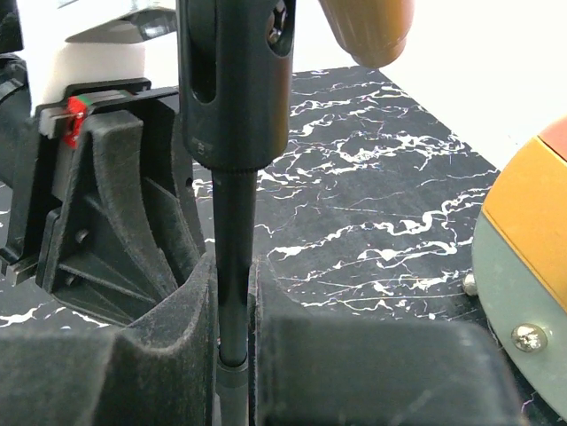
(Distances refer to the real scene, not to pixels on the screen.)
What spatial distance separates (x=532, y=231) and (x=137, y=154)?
0.977 ft

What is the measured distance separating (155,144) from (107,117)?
3.9 centimetres

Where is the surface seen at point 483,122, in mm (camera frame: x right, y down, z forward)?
(305, -138, 610)

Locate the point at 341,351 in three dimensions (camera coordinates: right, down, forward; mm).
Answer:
(5, 12, 33)

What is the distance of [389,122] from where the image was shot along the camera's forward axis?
25.01 inches

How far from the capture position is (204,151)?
0.094 m

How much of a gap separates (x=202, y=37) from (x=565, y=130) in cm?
29.6

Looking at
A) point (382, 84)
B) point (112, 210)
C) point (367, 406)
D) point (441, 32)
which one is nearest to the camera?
point (367, 406)

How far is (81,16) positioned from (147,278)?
10.3cm

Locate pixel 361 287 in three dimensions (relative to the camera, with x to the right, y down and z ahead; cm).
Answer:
(7.9, 7.6, 39.7)

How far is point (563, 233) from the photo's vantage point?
285mm

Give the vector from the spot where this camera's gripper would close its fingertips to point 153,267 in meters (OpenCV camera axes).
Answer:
(-0.039, 0.005, 0.018)

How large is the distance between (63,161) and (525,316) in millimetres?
348

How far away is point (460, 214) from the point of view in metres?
0.496

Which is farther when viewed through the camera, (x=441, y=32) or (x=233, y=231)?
(x=441, y=32)

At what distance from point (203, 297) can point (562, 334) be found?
0.305 m

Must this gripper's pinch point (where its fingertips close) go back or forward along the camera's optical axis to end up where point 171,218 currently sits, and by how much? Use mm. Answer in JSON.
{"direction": "forward", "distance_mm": 37}

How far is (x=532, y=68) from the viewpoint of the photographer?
534mm

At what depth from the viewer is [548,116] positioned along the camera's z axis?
52.7cm

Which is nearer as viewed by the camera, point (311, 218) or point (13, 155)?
point (13, 155)

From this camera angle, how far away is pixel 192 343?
0.078 m

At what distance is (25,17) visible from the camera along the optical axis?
122 mm

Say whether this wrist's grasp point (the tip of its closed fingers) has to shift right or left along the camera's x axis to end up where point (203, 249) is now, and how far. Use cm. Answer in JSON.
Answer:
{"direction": "left", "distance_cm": 2.4}

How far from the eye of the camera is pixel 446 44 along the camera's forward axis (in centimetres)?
64.5

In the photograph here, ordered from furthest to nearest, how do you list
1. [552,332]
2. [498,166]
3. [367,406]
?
1. [498,166]
2. [552,332]
3. [367,406]

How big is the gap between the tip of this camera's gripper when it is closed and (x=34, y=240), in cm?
9.6
